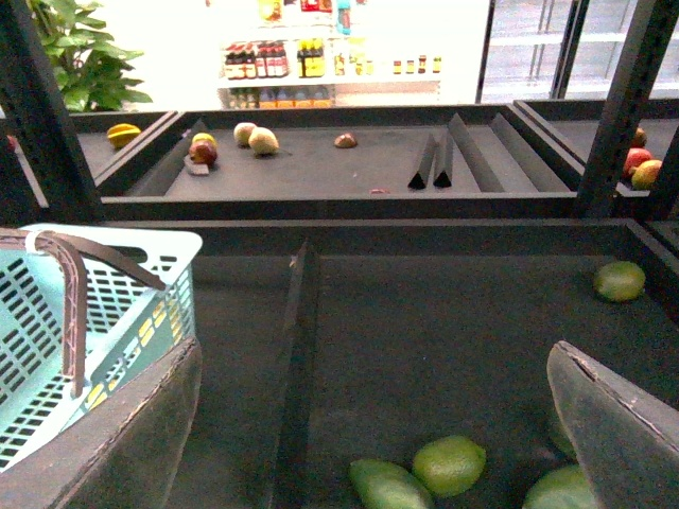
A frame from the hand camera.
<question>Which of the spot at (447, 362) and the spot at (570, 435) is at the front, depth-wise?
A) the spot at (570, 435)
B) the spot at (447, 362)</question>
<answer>A) the spot at (570, 435)</answer>
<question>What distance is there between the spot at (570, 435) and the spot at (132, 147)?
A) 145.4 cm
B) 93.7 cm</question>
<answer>A) 145.4 cm</answer>
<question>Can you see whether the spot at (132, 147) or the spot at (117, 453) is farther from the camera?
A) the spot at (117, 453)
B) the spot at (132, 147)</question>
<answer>B) the spot at (132, 147)</answer>
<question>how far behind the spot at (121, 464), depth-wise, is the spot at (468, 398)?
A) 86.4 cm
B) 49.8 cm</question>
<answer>B) 49.8 cm</answer>
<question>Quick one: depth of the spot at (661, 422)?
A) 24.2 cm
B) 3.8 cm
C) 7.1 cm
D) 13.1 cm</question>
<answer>C) 7.1 cm</answer>
